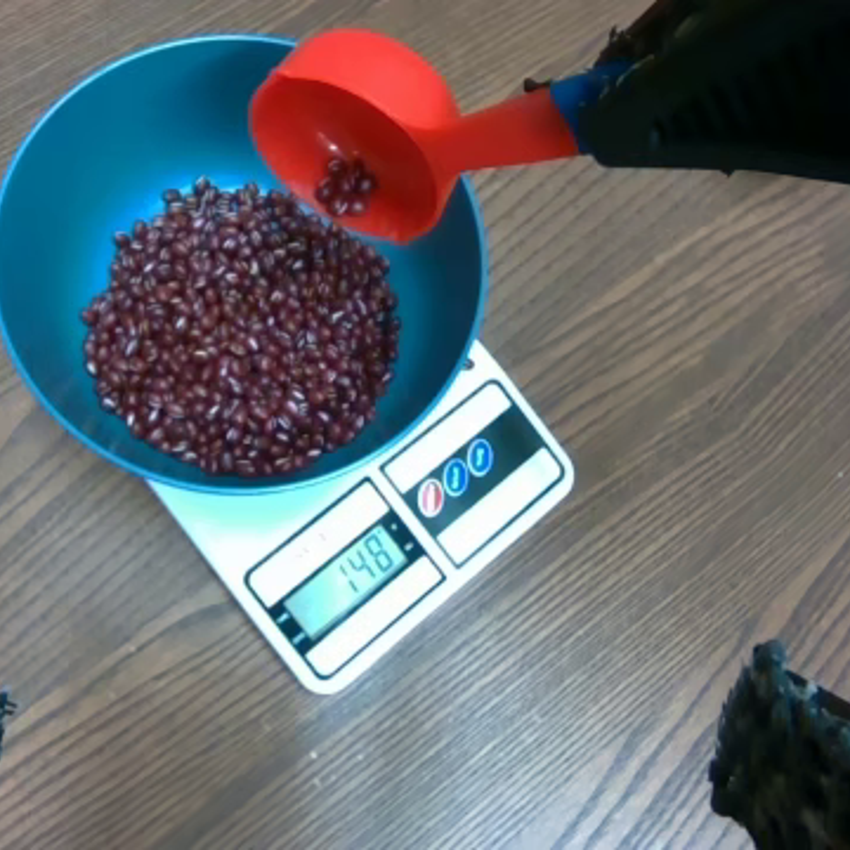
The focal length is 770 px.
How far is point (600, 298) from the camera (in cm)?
38.5
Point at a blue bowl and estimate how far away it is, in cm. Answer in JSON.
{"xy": [142, 131], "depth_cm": 29.6}
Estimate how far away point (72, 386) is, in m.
0.275
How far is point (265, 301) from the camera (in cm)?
30.6
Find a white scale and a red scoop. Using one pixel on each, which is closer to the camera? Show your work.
White scale: at (341, 556), depth ≈ 32.2 cm
Red scoop: at (352, 102), depth ≈ 20.3 cm
Compare the depths: 20.3 < 32.2
Answer: red scoop
